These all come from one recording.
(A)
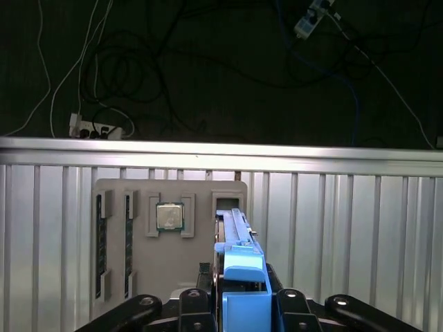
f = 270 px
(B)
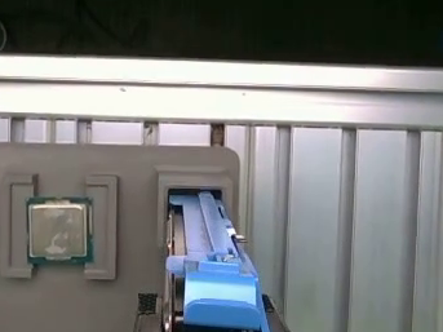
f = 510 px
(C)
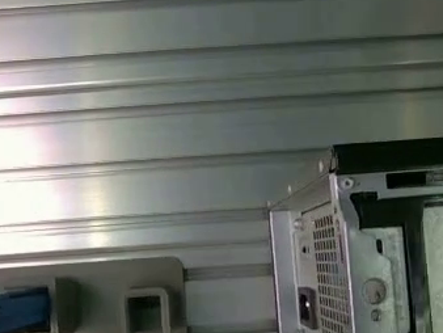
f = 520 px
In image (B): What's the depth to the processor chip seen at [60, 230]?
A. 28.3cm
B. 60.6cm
A. 28.3cm
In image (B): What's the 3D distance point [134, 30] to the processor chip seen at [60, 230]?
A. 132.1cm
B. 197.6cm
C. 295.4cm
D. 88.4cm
D. 88.4cm
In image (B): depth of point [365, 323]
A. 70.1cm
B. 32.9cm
B. 32.9cm
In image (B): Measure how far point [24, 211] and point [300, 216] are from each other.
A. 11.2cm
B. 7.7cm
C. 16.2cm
C. 16.2cm
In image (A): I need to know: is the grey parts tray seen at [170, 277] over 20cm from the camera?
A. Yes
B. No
A. Yes
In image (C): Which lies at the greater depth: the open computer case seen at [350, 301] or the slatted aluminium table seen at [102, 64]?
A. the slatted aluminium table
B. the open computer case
A. the slatted aluminium table
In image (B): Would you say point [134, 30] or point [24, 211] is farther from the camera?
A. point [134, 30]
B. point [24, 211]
A. point [134, 30]
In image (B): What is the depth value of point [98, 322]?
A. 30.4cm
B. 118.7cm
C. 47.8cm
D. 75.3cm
A. 30.4cm
